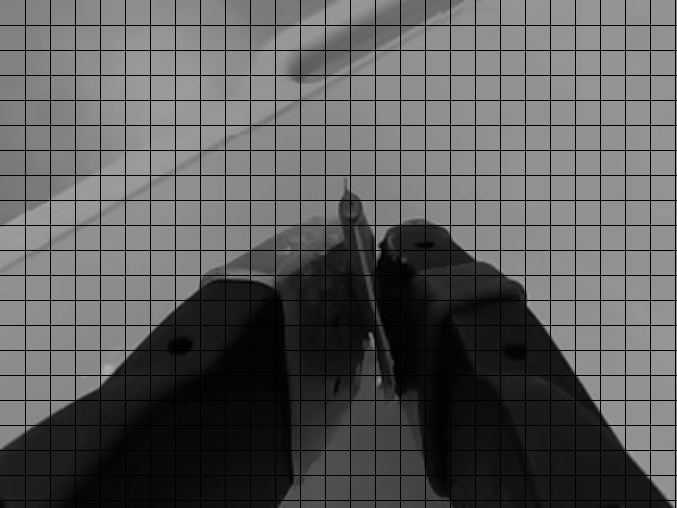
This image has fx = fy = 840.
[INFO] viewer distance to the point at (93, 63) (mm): 682
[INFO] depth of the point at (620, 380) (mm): 252
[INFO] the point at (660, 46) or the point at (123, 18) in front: point at (660, 46)
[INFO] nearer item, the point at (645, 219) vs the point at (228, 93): point at (645, 219)
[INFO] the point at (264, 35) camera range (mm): 654
